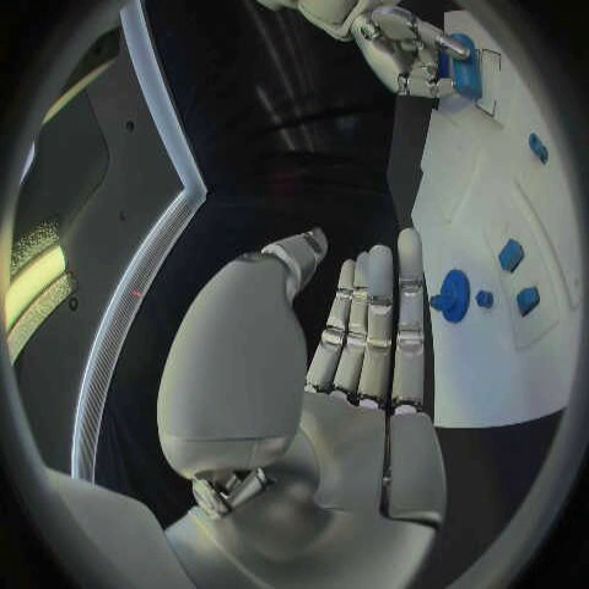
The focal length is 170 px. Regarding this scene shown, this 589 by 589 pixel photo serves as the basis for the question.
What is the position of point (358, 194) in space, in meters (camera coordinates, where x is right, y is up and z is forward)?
(0.356, 0.453, 0.838)

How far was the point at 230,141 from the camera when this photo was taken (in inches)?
34.84

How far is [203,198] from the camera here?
1203 millimetres

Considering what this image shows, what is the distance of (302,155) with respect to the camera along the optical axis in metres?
0.857

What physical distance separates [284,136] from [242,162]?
0.349m

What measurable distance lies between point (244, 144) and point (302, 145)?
38.9 cm

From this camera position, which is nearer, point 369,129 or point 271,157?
point 369,129

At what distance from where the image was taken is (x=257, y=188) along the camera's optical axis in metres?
1.094

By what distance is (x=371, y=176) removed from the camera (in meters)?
0.804

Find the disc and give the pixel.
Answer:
[455,296]

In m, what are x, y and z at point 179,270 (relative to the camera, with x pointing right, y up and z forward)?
(-0.849, 0.136, 1.030)

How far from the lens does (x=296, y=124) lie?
74.0cm

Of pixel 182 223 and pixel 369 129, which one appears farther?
pixel 182 223

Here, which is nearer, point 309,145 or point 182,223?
point 309,145

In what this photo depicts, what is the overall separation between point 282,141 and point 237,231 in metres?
0.526

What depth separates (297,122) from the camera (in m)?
0.727

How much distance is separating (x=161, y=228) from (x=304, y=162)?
1.166 metres

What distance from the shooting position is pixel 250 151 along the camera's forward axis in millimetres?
914
